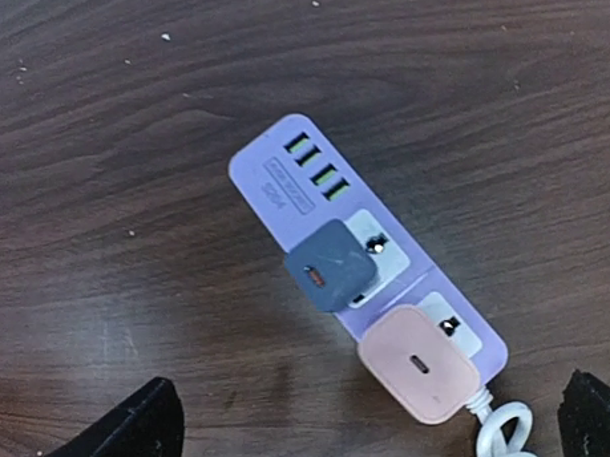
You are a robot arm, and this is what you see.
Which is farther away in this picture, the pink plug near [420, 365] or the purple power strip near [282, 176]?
The purple power strip
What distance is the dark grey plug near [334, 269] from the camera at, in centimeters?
Around 16.2 centimeters
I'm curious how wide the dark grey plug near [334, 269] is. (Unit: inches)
Around 1.1 inches
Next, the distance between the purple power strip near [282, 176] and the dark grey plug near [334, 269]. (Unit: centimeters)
Around 6.6 centimeters
